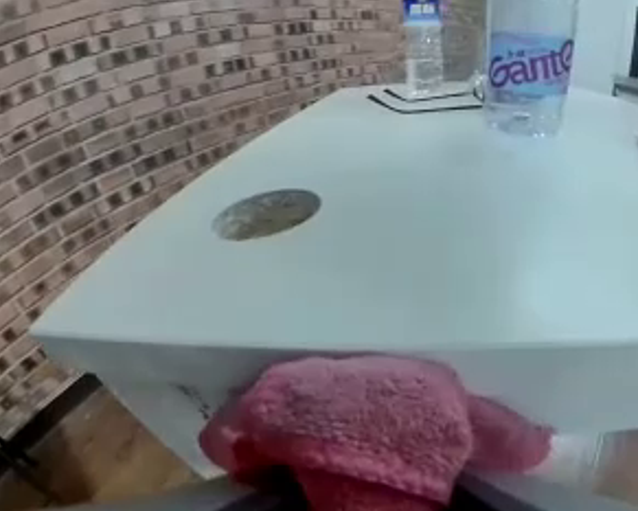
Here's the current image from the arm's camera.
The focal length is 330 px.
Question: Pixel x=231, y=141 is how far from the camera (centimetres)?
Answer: I'd say 135.9 centimetres.

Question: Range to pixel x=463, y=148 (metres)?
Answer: It's 0.202 metres away.

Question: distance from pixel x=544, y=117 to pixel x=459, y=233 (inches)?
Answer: I'd say 7.6 inches.

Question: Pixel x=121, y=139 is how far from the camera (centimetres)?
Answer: It's roughly 106.1 centimetres from the lens.

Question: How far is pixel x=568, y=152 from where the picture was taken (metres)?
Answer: About 0.175 metres.

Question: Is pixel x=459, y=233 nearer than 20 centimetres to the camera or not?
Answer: yep

